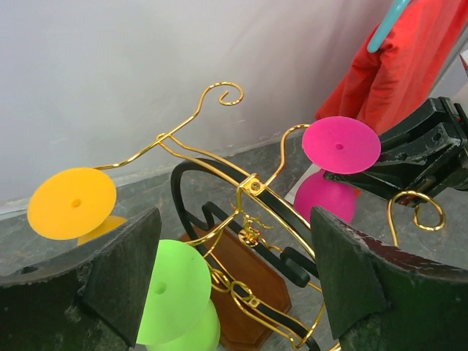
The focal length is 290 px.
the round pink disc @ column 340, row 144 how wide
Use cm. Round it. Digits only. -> 8
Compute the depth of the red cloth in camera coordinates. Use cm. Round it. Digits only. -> 32
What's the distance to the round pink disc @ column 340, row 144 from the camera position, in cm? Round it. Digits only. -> 29
